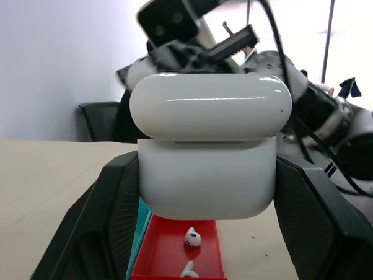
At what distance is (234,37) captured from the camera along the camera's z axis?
0.166m

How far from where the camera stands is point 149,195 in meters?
0.088

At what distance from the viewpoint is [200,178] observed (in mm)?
84

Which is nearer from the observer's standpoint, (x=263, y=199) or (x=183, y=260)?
(x=263, y=199)

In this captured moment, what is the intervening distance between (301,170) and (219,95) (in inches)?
1.36

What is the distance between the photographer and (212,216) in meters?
0.088

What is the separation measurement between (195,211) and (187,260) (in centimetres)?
20.3

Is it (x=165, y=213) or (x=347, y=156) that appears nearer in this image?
(x=165, y=213)

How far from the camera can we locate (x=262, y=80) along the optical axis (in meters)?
0.080

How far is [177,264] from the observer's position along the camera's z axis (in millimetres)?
258

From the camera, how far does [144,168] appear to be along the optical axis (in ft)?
0.290

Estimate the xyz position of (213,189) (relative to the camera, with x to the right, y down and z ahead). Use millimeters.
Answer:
(9, 17, 84)

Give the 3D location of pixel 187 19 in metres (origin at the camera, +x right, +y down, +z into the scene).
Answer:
(0.000, -0.099, 0.202)

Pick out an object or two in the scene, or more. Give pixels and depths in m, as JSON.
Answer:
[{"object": "white case", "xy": [207, 149], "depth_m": 0.085}]

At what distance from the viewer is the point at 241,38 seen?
162 mm

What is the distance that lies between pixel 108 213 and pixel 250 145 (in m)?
0.050

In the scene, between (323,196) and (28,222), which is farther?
(28,222)
